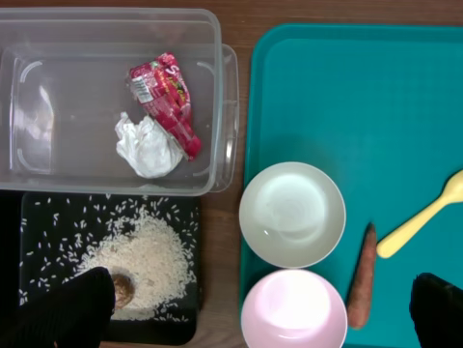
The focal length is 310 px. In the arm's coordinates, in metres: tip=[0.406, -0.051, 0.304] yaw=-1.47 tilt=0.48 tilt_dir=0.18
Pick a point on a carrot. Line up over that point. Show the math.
Carrot: pixel (360, 300)
Where the gripper would land: (272, 207)
Error right in the image ~ 0.106 m
Error up in the image ~ -0.108 m
Image right, in the arm's axes = (cos(yaw), sin(yaw)) = (cos(-1.47), sin(-1.47)) = (0.101, -0.995)
Image up, in the arm's axes = (-sin(yaw), cos(yaw)) = (0.995, 0.101)
Move = error right * image right + error up * image up = 0.106 * (0.101, -0.995) + (-0.108) * (0.995, 0.101) = (-0.097, -0.116) m
Goal = tip + move = (0.406, -0.051) + (-0.097, -0.116) = (0.309, -0.167) m
Distance to move = sqrt((-0.097)**2 + (-0.116)**2) = 0.151 m
Lined up before the move (within 0.02 m)? 0.151 >= 0.02, so no
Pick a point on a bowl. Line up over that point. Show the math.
Bowl: pixel (293, 208)
Where the gripper would land: (272, 207)
Error right in the image ~ 0.026 m
Error up in the image ~ -0.001 m
Image right, in the arm's axes = (cos(yaw), sin(yaw)) = (cos(-1.47), sin(-1.47)) = (0.101, -0.995)
Image up, in the arm's axes = (-sin(yaw), cos(yaw)) = (0.995, 0.101)
Move = error right * image right + error up * image up = 0.026 * (0.101, -0.995) + (-0.001) * (0.995, 0.101) = (0.002, -0.026) m
Goal = tip + move = (0.406, -0.051) + (0.002, -0.026) = (0.408, -0.077) m
Distance to move = sqrt(0.002**2 + (-0.026)**2) = 0.026 m
Lined up before the move (within 0.02 m)? 0.026 >= 0.02, so no
